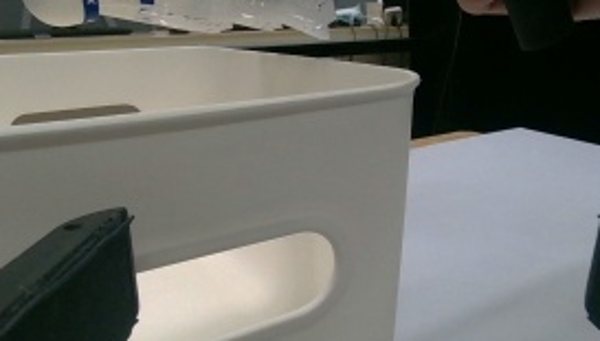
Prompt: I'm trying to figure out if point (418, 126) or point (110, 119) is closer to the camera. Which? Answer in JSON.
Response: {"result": "point (110, 119)"}

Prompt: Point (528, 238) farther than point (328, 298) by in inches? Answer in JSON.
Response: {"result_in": 8.8}

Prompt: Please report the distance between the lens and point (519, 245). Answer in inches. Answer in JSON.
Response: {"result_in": 14.1}

